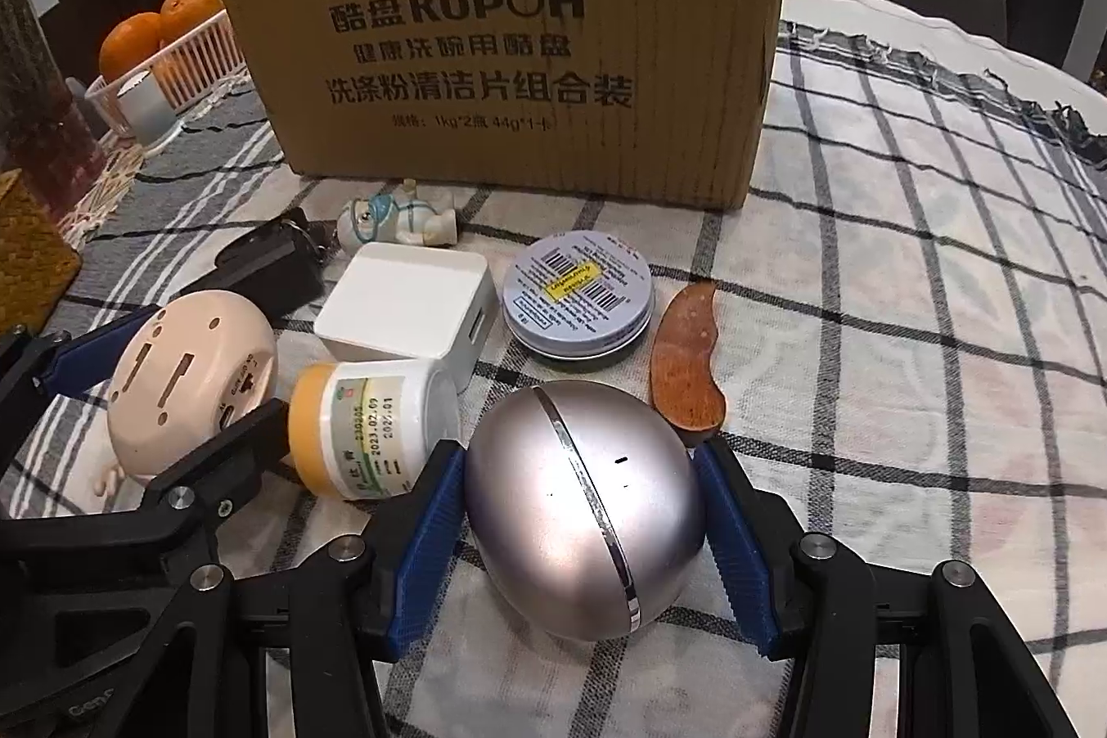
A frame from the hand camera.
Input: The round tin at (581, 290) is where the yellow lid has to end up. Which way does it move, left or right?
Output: right
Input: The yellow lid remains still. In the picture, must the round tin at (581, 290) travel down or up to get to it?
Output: down
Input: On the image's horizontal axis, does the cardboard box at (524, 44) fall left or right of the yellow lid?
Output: right
